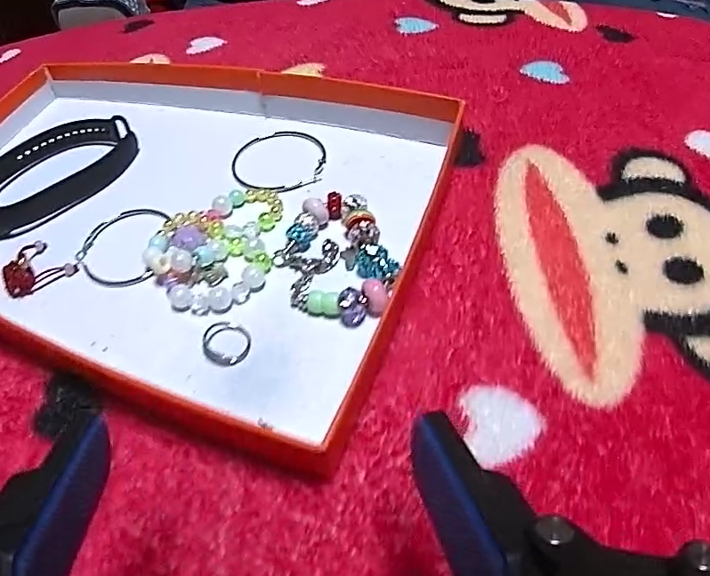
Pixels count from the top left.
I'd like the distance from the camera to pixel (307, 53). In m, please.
~0.358 m.
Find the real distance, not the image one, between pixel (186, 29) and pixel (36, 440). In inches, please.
~14.7 in.
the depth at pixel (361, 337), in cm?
~20.9 cm.
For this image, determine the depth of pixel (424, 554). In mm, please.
~155 mm.
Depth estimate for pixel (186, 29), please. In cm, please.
~42.0 cm.
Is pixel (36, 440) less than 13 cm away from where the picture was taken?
No.
